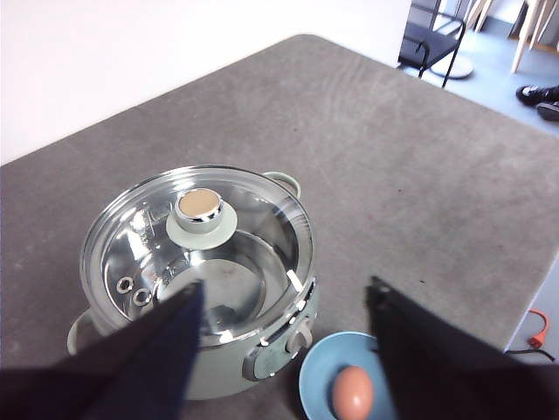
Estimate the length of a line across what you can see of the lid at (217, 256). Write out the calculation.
True size ≈ 24.2 cm
Edge pixels: (89, 231), (311, 275)
Size in pixels = √((311 − 89)² + (275 − 231)²) = 226 px
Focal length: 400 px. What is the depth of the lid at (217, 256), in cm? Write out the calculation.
Depth = focal length × true size ÷ size in pixels = 400 × 24.2 ÷ 226 = 42.8 cm
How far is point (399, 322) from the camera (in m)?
0.089
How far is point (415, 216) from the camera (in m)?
0.645
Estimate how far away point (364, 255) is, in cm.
58.9
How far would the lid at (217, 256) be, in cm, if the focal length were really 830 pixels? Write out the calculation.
Depth = focal length × true size ÷ size in pixels = 830 × 24.2 ÷ 226 = 88.9 cm
